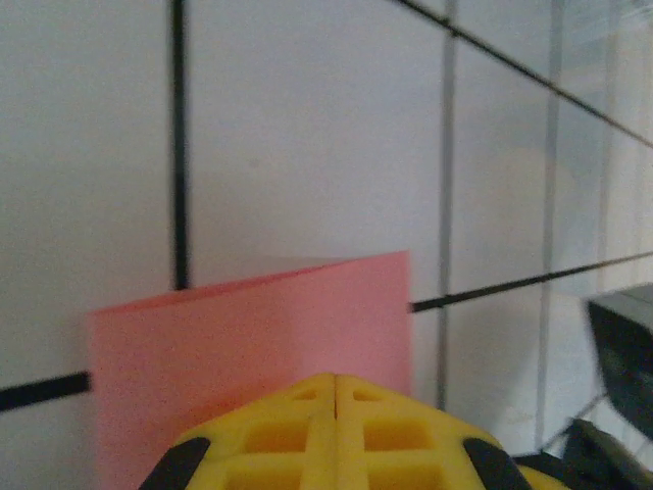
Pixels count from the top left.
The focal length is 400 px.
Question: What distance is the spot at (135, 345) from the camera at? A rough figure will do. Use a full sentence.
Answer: From where the picture was taken, the spot at (135, 345) is about 0.08 m away.

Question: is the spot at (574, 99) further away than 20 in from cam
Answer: No

